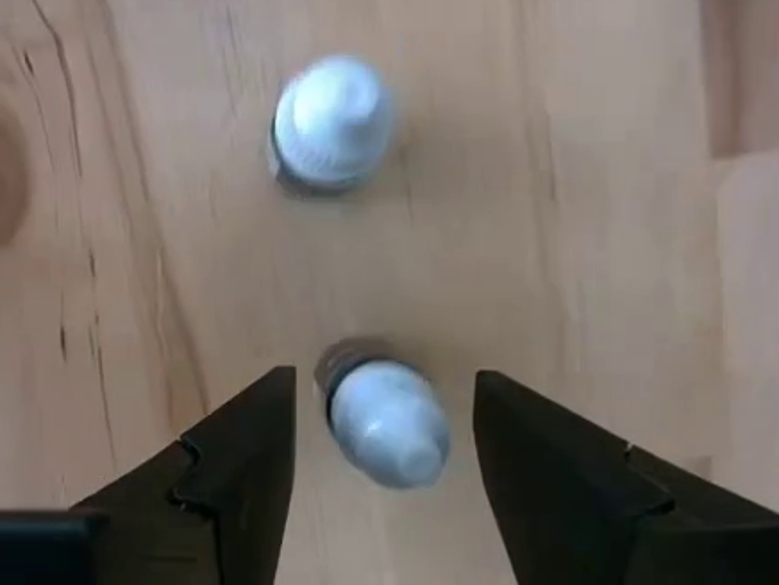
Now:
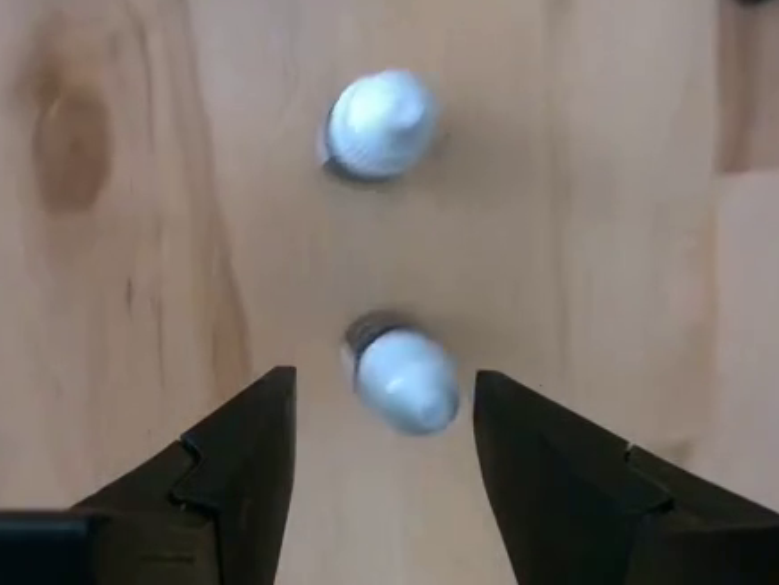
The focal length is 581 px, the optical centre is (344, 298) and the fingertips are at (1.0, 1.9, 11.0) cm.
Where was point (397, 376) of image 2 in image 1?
[376, 418]
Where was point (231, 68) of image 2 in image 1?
[163, 75]
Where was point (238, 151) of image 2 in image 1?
[177, 167]
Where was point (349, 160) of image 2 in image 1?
[302, 168]
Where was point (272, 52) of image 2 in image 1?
[209, 55]
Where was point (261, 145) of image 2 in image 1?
[204, 160]
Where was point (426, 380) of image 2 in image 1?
[410, 423]
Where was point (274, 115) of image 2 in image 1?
[216, 125]
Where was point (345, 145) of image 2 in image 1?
[296, 151]
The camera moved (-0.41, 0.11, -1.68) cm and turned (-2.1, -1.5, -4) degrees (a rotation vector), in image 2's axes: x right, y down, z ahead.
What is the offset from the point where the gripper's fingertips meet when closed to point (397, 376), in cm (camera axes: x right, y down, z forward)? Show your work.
In image 1: (376, 418)
Lens distortion: small
With the camera's turn undone = (376, 418) rotated by (2.1, 1.5, 4) degrees = (383, 399)
Parallax in y = 399 - 376 = 23 px
Pixels from centre = 399 - 298 = 101 px
Depth = (focal length * move down - pixels from centre * move ahead) / parallax = (581 * 0.11 - 101 * (-1.68)) / 23 = (63.91 - (-169.68)) / 23 = 233.59 / 23 = 10.2 cm
Right of the camera = (x - centre x) * depth / focal length = (397 - 344) * 10.2 / 581 = 0.9 cm
Down from the camera = (y - centre y) * depth / focal length = (376 - 298) * 10.2 / 581 = 1.4 cm
From the fingertips = (right, down, depth) - fingertips = (0.9, 1.4, 10.2) - (1.0, 1.9, 11.0) = (-0.1, -0.5, -0.8) cm
If I closed now, would that point be between the fingertips? yes
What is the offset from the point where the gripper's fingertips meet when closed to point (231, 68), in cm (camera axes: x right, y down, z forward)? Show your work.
In image 1: (163, 75)
Lens distortion: small
With the camera's turn undone = (163, 75) rotated by (2.1, 1.5, 4) degrees = (194, 40)
Parallax in x = 194 - 231 = -37 px
Pixels from centre = 194 - 344 = -150 px
Depth = (focal length * move right - pixels from centre * move ahead) / parallax = (581 * (-0.41) - (-150) * (-1.68)) / (-37) = (-238.21 - 252) / (-37) = -490.21 / (-37) = 13.2 cm
Right of the camera = (x - centre x) * depth / focal length = (231 - 344) * 13.2 / 581 = -2.6 cm
Down from the camera = (y - centre y) * depth / focal length = (68 - 298) * 13.2 / 581 = -5.2 cm
From the fingertips = (right, down, depth) - fingertips = (-2.6, -5.2, 13.2) - (1.0, 1.9, 11.0) = (-3.6, -7.1, 2.2) cm
If I closed now, would that point be between the fingertips? no
